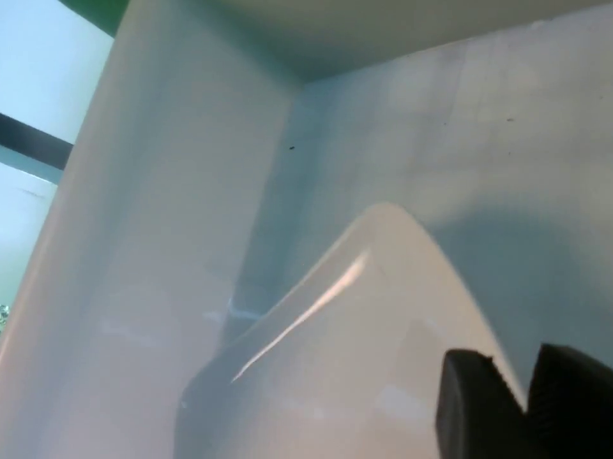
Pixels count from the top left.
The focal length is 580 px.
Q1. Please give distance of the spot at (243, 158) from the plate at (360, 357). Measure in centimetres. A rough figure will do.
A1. 19 centimeters

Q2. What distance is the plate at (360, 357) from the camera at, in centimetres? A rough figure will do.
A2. 33 centimeters

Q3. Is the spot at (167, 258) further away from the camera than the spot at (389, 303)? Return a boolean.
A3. True

